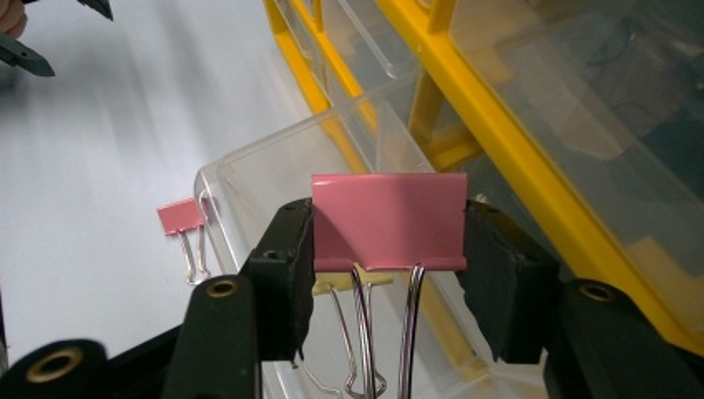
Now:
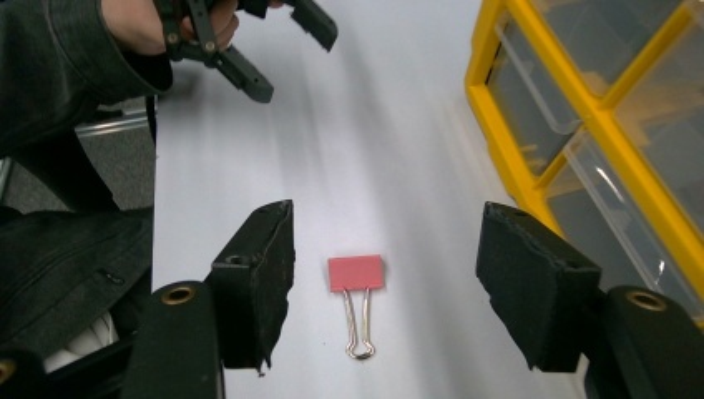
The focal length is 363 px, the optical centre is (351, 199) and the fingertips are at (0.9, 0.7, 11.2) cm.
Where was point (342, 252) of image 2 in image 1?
[175, 201]
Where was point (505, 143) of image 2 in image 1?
[305, 78]
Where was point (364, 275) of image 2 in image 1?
[191, 215]
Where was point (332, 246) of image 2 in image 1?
[168, 198]
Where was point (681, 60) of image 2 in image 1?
out of view
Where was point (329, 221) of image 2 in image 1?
[164, 178]
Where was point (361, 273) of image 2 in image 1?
[188, 214]
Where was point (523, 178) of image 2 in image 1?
[319, 105]
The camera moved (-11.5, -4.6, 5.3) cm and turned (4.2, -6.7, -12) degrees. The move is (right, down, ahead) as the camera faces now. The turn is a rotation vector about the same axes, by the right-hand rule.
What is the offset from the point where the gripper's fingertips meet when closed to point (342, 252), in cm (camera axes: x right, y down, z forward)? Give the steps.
Same point in image 1: (175, 201)
Lens distortion: small
With the camera's turn undone = (175, 201) rotated by (-4.2, 6.7, 12) degrees = (225, 196)
Parallax in x = 225 − 342 = -117 px
Pixels from centre = 225 − 351 = -126 px
Depth = (focal length × move right − pixels from centre × move ahead) ÷ parallax = (363 × (-11.5) − (-126) × 5.3) ÷ (-117) = (-4174.5 − (-667.8)) ÷ (-117) = -3506.7 ÷ (-117) = 30.0 cm
Right of the camera = (x − centre x) × depth ÷ focal length = (342 − 351) × 30.0 ÷ 363 = -0.7 cm
Down from the camera = (y − centre y) × depth ÷ focal length = (252 − 199) × 30.0 ÷ 363 = 4.4 cm
Offset = (right, down, depth) − fingertips = (-0.7, 4.4, 30.0) − (0.9, 0.7, 11.2) = (-1.6, 3.7, 18.8) cm
If I closed now, would that point be between the fingertips? no
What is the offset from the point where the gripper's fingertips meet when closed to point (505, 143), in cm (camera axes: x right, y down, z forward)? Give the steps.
Same point in image 1: (305, 78)
Lens distortion: small
With the camera's turn undone = (305, 78) rotated by (-4.2, 6.7, 12) degrees = (371, 105)
Parallax in x = 371 − 505 = -134 px
Pixels from centre = 371 − 351 = 20 px
Depth = (focal length × move right − pixels from centre × move ahead) ÷ parallax = (363 × (-11.5) − 20 × 5.3) ÷ (-134) = (-4174.5 − 106) ÷ (-134) = -4280.5 ÷ (-134) = 31.9 cm
Right of the camera = (x − centre x) × depth ÷ focal length = (505 − 351) × 31.9 ÷ 363 = 13.5 cm
Down from the camera = (y − centre y) × depth ÷ focal length = (143 − 199) × 31.9 ÷ 363 = -4.9 cm
Offset = (right, down, depth) − fingertips = (13.5, -4.9, 31.9) − (0.9, 0.7, 11.2) = (12.6, -5.6, 20.7) cm
If I closed now, would that point be between the fingertips? no
